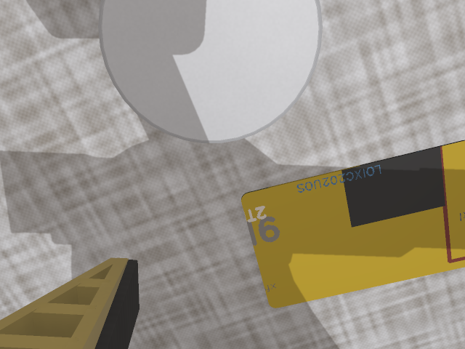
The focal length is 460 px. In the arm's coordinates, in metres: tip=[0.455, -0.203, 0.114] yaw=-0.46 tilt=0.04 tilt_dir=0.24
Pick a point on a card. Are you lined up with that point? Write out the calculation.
Card: at (365, 225)
Where the gripper would land: (309, 179)
Gap right in the image ≈ 0.025 m
Gap up in the image ≈ -0.018 m
Image right, in the arm's axes = (cos(yaw), sin(yaw)) = (cos(-0.46), sin(-0.46)) = (0.896, -0.444)
Image up, in the arm's axes = (-sin(yaw), cos(yaw)) = (0.444, 0.896)
Move = gap right × image right + gap up × image up = 0.025 × (0.896, -0.444) + (-0.018) × (0.444, 0.896) = (0.014, -0.027) m
New position = tip + move = (0.455, -0.203) + (0.014, -0.027) = (0.469, -0.230) m
Length of the move = √(0.014² + (-0.027)²) = 0.030 m
Lined up (within 0.02 m)? 0.030 ≥ 0.02, so no
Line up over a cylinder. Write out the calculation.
Cylinder: at (210, 62)
Where the gripper would land: (309, 179)
Gap right in the image ≈ -0.037 m
Gap up in the image ≈ 0.048 m
Image right, in the arm's axes = (cos(yaw), sin(yaw)) = (cos(-0.46), sin(-0.46)) = (0.896, -0.444)
Image up, in the arm's axes = (-sin(yaw), cos(yaw)) = (0.444, 0.896)
Move = gap right × image right + gap up × image up = -0.037 × (0.896, -0.444) + 0.048 × (0.444, 0.896) = (-0.012, 0.059) m
New position = tip + move = (0.455, -0.203) + (-0.012, 0.059) = (0.443, -0.144) m
Length of the move = √((-0.012)² + 0.059²) = 0.060 m
Already lined up (within 0.02 m)? 0.060 ≥ 0.02, so no
